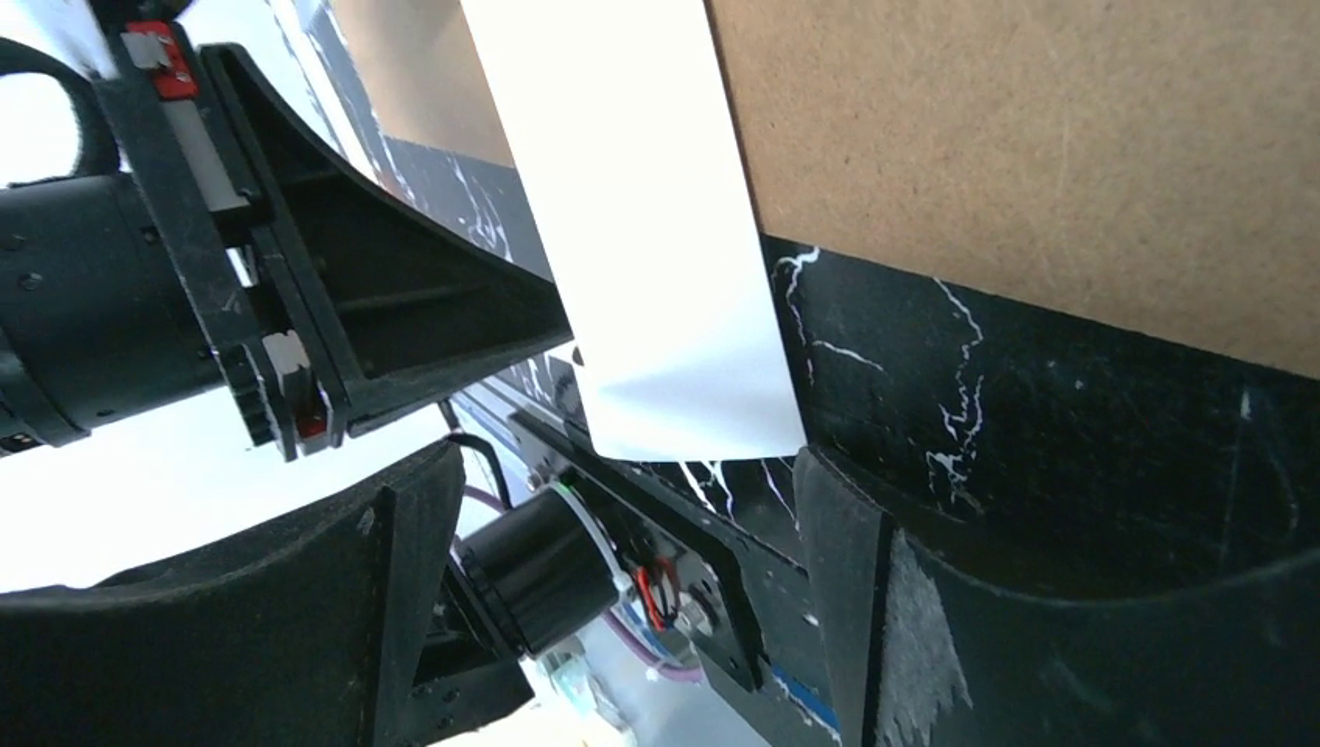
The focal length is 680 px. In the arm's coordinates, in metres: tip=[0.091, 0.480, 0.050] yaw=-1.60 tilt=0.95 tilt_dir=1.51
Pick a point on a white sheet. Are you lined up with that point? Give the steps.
White sheet: pixel (603, 69)
Going straight down, the gripper lands at: (710, 410)
Offset right in the picture ≈ -0.044 m
Offset up in the picture ≈ 0.064 m
Picture right, in the arm's axes = (cos(yaw), sin(yaw)) = (cos(-1.60), sin(-1.60)) = (-0.029, -1.000)
Picture up, in the arm's axes = (-sin(yaw), cos(yaw)) = (1.000, -0.029)
Move = offset right × picture right + offset up × picture up = -0.044 × (-0.029, -1.000) + 0.064 × (1.000, -0.029) = (0.065, 0.042) m
New position = tip + move = (0.091, 0.480) + (0.065, 0.042) = (0.156, 0.522) m
Distance to move = √(0.065² + 0.042²) = 0.077 m
Lined up (within 0.02 m)? 0.077 ≥ 0.02, so no
